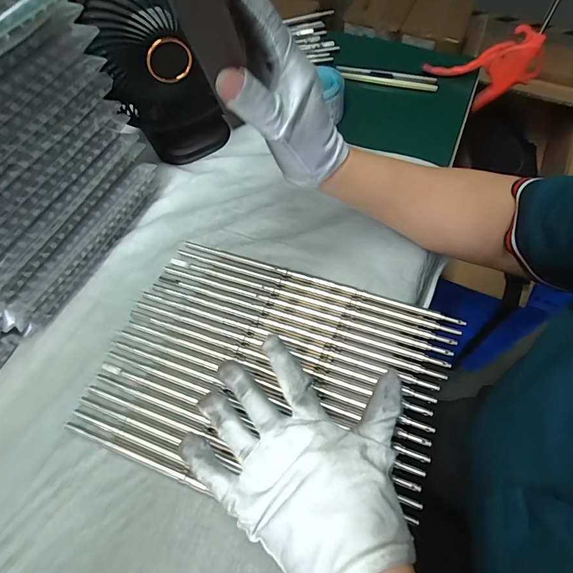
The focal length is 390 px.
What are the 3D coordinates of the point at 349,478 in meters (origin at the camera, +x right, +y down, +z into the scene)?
(0.037, 0.112, 0.230)

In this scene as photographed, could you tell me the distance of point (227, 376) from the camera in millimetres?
283

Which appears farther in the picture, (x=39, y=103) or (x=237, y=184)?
(x=237, y=184)

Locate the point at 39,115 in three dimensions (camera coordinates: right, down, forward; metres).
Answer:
(-0.169, -0.118, 0.273)

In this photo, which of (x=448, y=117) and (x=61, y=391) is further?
(x=448, y=117)

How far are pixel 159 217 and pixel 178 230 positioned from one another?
1.09 inches

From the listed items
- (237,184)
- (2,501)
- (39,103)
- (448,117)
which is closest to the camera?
(39,103)

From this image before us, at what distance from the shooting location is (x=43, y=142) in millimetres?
286

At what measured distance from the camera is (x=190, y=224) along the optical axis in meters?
0.397

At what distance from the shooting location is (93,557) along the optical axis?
279 mm

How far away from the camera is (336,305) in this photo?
0.336m

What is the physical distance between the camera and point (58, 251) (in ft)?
1.118

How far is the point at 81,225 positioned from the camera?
0.349 metres

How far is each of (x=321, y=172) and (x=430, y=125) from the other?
26.7 cm

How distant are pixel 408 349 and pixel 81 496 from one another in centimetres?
26.6

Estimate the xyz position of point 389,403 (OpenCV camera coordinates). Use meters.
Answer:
(0.066, 0.074, 0.247)

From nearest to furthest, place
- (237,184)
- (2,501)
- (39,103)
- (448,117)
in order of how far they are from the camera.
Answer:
(39,103), (2,501), (237,184), (448,117)

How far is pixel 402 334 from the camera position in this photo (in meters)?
0.319

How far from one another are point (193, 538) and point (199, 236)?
248 millimetres

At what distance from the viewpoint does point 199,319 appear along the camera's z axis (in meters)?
0.346

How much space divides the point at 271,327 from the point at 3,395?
0.227 m

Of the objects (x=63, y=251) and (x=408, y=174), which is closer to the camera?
(x=408, y=174)

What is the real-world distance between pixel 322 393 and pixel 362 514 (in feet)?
0.321
